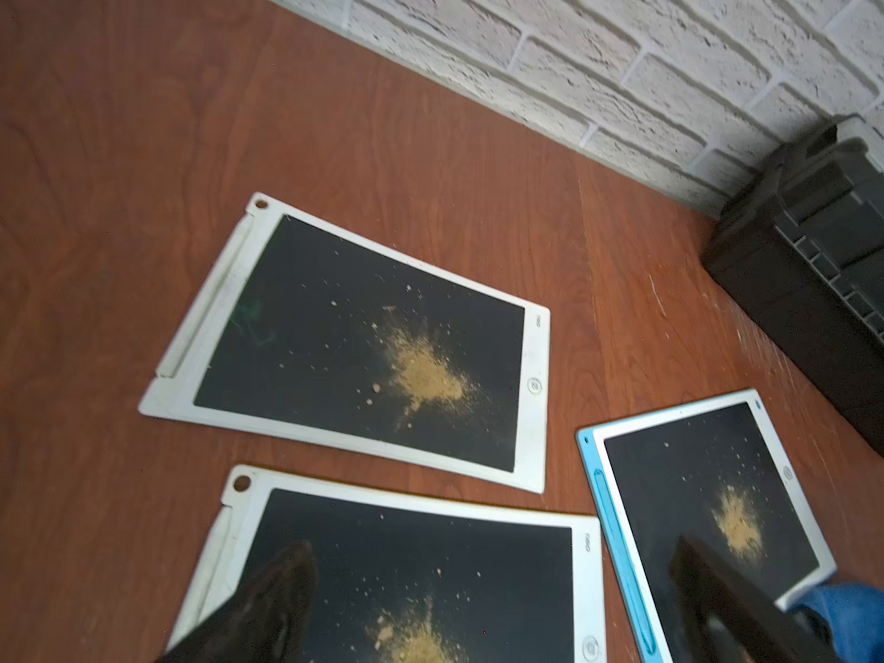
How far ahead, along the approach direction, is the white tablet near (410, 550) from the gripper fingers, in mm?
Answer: About 88 mm, forward only.
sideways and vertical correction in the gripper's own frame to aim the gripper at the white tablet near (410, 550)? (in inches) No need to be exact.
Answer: Go 2 in to the left and 5 in down.
